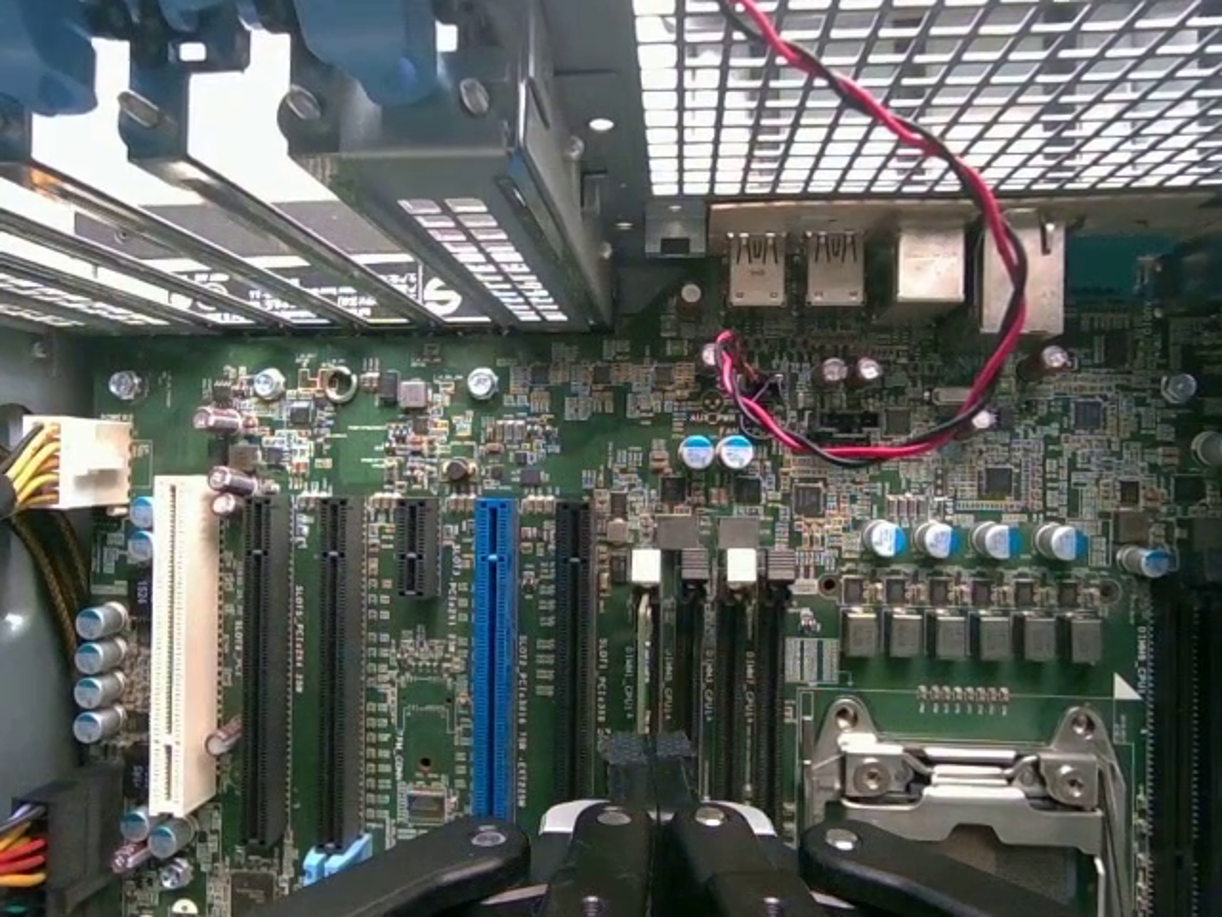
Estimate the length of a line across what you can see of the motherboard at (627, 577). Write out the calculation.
Real size ≈ 27.4 cm
Opposite edges: (94, 580), (1152, 575)
Apparent size = sqrt((1152 - 94)^2 + (580 - 575)^2) = 1058 px
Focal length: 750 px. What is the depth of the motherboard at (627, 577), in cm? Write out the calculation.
Depth = focal length * real size / apparent size = 750 * 27.4 / 1058 = 19.4 cm
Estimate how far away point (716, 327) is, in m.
0.192
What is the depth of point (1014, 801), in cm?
17.7
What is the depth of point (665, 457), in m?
0.193
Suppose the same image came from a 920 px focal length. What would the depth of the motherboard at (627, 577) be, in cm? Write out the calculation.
Depth = focal length * real size / apparent size = 920 * 27.4 / 1058 = 23.8 cm
